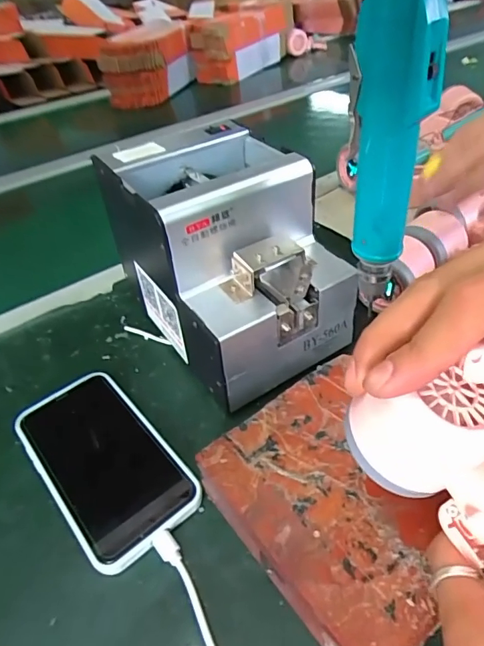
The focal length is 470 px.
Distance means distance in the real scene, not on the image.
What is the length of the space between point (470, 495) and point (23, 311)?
0.420 metres

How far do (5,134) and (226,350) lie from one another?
873mm

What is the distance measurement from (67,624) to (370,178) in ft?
0.982

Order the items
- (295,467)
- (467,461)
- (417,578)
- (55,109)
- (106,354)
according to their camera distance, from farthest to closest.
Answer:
(55,109), (106,354), (295,467), (417,578), (467,461)

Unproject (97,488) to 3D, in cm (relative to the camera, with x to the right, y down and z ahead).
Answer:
(-9.1, 10.5, 31.1)

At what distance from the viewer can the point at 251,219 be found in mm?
333

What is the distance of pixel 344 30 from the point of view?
1.283 meters

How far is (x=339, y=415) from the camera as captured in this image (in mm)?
297

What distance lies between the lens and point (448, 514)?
0.198 metres

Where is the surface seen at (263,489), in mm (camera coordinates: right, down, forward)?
(12, 92, 267)

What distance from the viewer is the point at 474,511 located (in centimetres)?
18.9

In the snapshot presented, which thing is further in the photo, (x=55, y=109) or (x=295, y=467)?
(x=55, y=109)

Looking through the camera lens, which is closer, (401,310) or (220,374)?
(401,310)

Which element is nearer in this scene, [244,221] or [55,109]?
[244,221]

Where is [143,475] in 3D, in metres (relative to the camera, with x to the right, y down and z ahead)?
(-0.064, 0.098, 0.315)

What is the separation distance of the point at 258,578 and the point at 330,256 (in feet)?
0.719

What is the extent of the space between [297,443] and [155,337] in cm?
18.0

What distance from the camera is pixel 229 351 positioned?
0.309 meters

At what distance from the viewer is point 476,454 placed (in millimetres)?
186

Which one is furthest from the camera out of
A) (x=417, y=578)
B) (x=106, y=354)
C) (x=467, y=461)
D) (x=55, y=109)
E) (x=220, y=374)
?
(x=55, y=109)

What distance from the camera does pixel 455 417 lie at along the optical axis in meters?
0.188

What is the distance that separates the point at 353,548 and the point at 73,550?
0.539 feet

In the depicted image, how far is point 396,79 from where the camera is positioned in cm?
23.5
